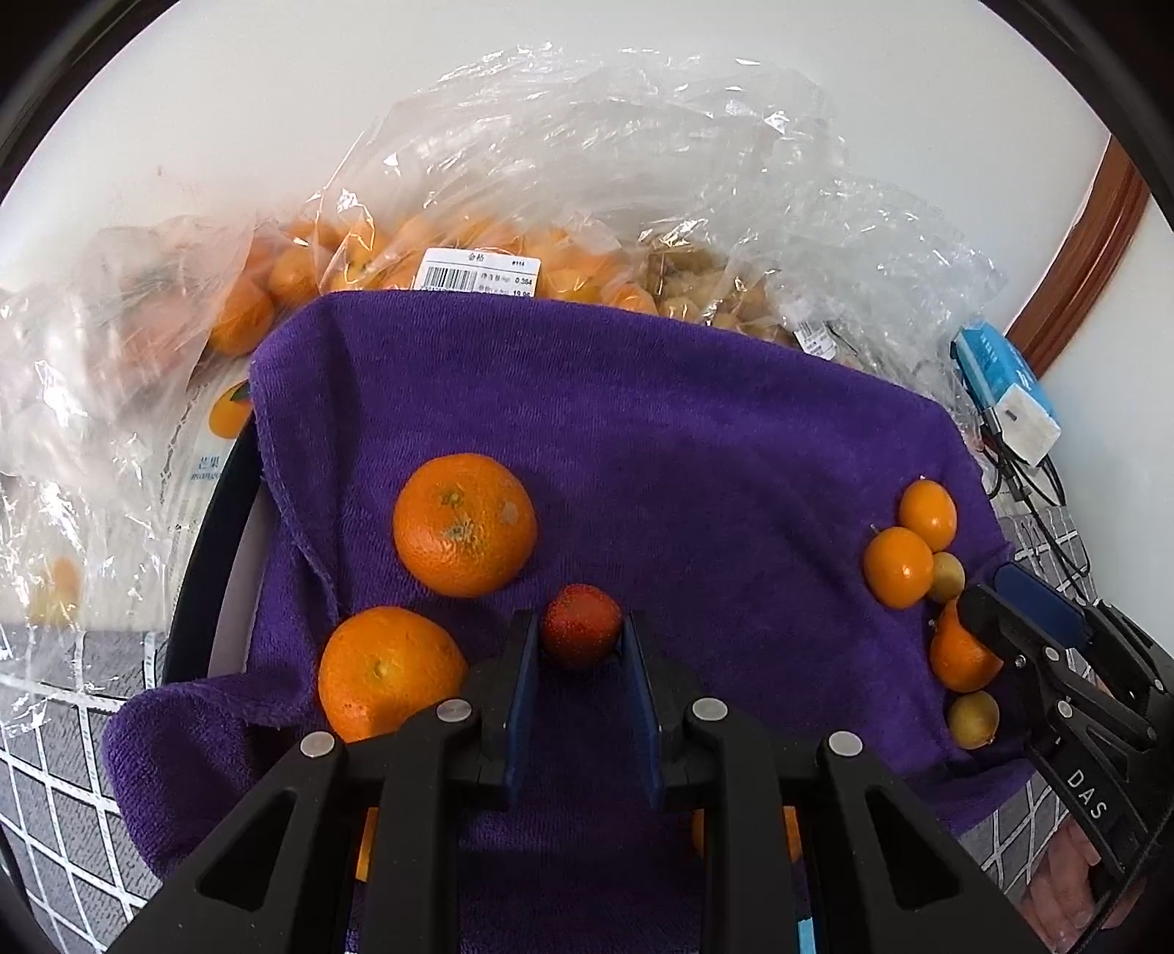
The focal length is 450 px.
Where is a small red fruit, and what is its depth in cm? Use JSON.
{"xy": [580, 624], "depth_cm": 11.2}
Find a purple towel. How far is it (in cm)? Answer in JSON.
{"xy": [715, 478], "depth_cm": 17.1}
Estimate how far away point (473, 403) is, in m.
0.17
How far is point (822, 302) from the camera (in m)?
0.20
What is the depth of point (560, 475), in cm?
15.9
